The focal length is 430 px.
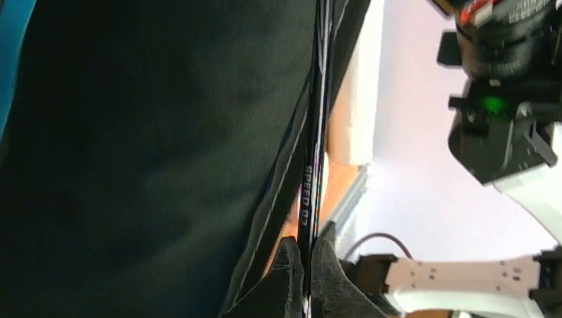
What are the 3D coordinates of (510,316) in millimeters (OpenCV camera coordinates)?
(264, 181, 468)

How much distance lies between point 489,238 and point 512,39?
0.713 meters

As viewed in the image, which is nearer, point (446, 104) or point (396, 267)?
point (396, 267)

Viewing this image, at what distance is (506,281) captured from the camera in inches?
18.76

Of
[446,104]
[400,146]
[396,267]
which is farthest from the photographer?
[400,146]

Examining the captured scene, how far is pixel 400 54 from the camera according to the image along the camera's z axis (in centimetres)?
77.7

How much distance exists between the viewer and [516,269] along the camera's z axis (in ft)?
1.567

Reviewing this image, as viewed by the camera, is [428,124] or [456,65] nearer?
[456,65]

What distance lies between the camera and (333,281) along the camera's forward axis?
0.324ft

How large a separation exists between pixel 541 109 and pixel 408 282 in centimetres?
34.5

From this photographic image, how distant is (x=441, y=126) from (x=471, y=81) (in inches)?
20.82

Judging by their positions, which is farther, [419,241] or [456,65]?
[419,241]

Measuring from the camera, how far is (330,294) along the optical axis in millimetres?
90

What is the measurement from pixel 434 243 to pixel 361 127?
1.482ft

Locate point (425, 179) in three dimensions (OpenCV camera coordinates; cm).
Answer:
(29.4, 4.1, 86.5)

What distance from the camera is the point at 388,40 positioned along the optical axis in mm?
776

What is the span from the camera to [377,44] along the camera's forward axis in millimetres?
565

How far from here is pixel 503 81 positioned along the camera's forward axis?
0.915 ft

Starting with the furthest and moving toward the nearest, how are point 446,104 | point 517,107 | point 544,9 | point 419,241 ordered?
point 419,241, point 446,104, point 517,107, point 544,9

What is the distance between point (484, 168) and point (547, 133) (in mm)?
56

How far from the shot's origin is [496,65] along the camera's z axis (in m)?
0.269

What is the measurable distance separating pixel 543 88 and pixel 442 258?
730mm

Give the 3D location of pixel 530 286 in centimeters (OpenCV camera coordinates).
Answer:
(27.8, 14.1, 45.3)
